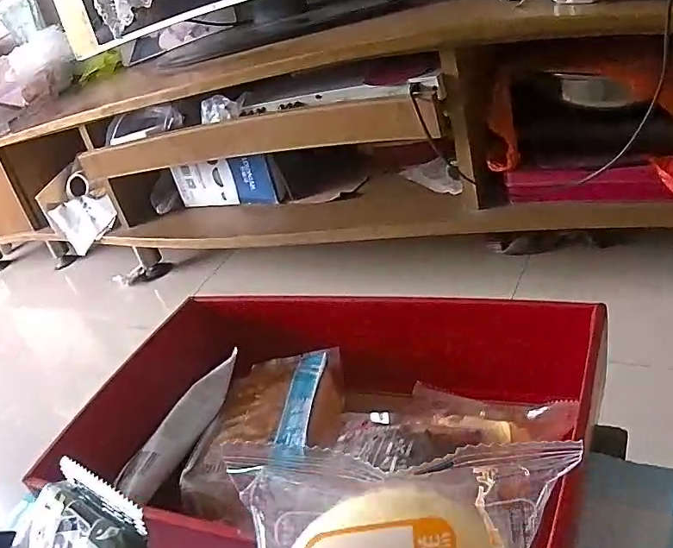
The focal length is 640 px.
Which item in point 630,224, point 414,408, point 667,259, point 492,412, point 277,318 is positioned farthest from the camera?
point 667,259

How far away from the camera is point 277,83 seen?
3.068 feet

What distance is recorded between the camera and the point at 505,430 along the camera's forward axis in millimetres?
309

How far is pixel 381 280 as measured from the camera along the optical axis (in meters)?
1.03

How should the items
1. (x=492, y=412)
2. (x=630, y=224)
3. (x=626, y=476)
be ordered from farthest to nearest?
(x=630, y=224)
(x=492, y=412)
(x=626, y=476)

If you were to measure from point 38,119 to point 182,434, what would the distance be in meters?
1.11

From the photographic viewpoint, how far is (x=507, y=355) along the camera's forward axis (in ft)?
1.19

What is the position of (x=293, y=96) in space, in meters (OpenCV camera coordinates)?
(-0.063, -0.254, 0.892)

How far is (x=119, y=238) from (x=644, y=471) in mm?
1100

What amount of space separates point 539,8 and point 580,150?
0.20 meters

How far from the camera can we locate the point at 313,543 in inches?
4.31

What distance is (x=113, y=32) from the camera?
1189 millimetres

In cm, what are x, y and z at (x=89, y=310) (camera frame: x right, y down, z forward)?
(-51.9, 5.7, 128.6)

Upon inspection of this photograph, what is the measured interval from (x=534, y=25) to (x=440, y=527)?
2.401 feet

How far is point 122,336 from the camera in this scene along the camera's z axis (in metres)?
1.14

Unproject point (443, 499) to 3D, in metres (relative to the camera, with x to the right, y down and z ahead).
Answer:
(0.019, 0.040, 0.110)

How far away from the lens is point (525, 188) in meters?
0.83

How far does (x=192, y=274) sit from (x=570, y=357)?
0.99 metres

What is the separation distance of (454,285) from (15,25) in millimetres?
1345

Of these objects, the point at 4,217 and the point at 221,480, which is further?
the point at 4,217

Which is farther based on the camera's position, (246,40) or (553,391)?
(246,40)

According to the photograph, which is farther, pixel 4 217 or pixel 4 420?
pixel 4 217

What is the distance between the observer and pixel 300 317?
0.42m
